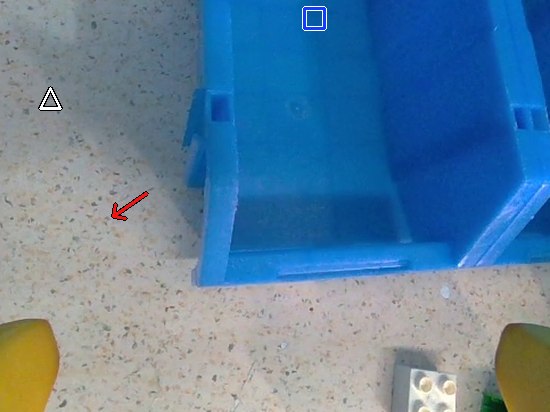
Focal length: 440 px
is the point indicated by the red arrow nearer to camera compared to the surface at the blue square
yep

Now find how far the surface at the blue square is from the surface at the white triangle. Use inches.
7.3 inches

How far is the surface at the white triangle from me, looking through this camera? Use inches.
10.1 inches

